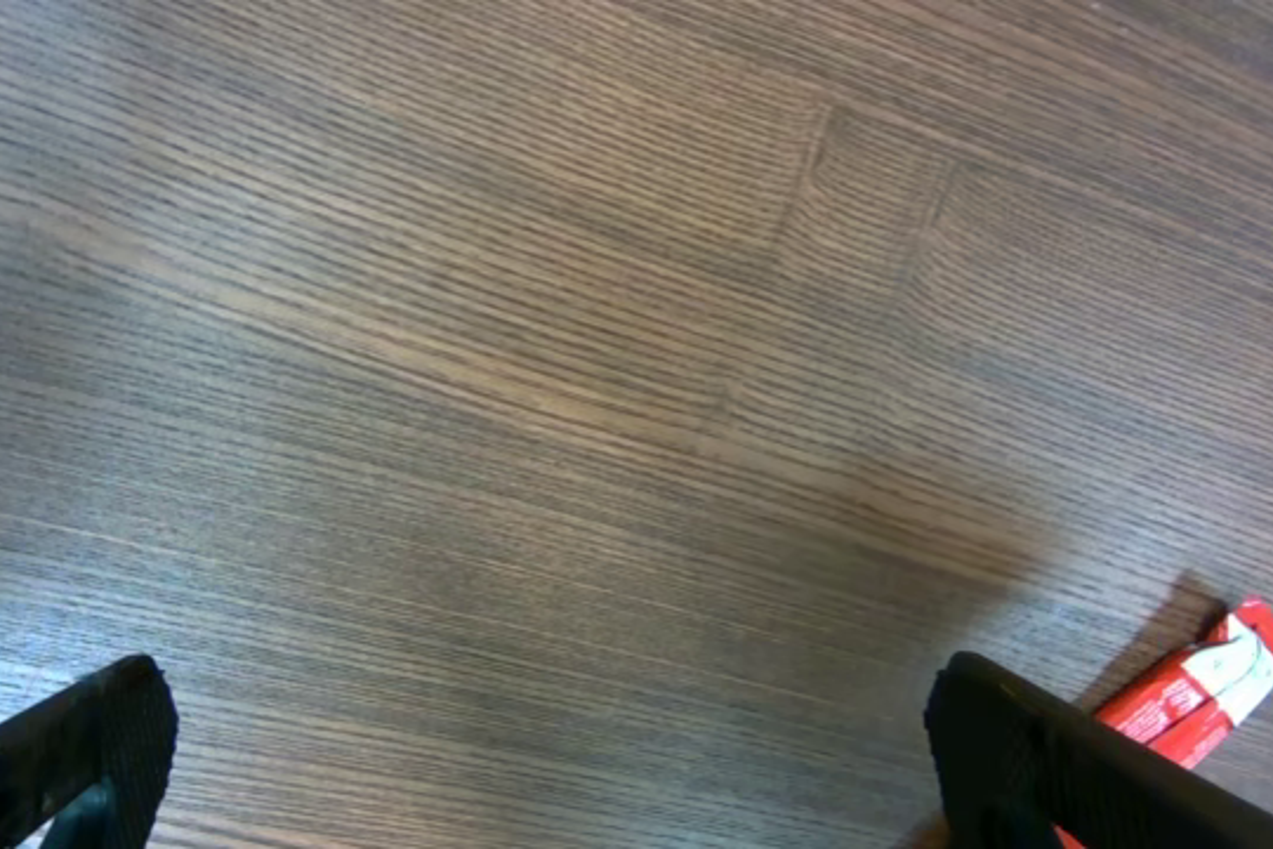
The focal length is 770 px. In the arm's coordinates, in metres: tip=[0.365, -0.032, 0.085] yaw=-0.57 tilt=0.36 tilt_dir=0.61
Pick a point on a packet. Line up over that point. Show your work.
Packet: pixel (1196, 692)
Spot straight below the gripper: (497, 514)
Gap right in the picture ≈ 0.202 m
Gap up in the picture ≈ -0.056 m
Picture right, in the arm's axes = (cos(yaw), sin(yaw)) = (cos(-0.57), sin(-0.57)) = (0.842, -0.540)
Picture up, in the arm's axes = (-sin(yaw), cos(yaw)) = (0.540, 0.842)
Move = gap right × picture right + gap up × picture up = 0.202 × (0.842, -0.540) + (-0.056) × (0.540, 0.842) = (0.140, -0.156) m
New position = tip + move = (0.365, -0.032) + (0.140, -0.156) = (0.505, -0.188) m
Distance to move = √(0.140² + (-0.156)²) = 0.210 m
Lined up already (within 0.02 m)? 0.210 ≥ 0.02, so no
